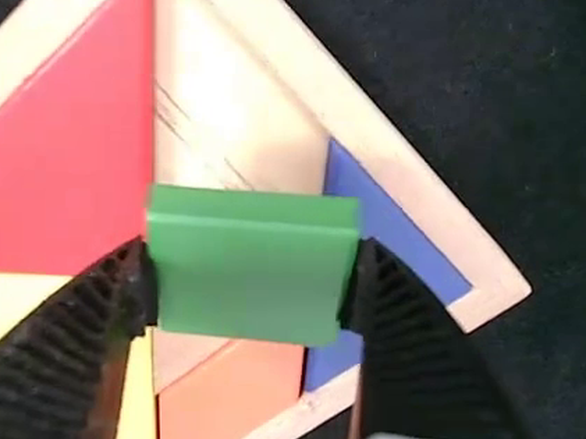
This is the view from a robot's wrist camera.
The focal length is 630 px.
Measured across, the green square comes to 1.5 in.
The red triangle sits 5.5 in from the camera.
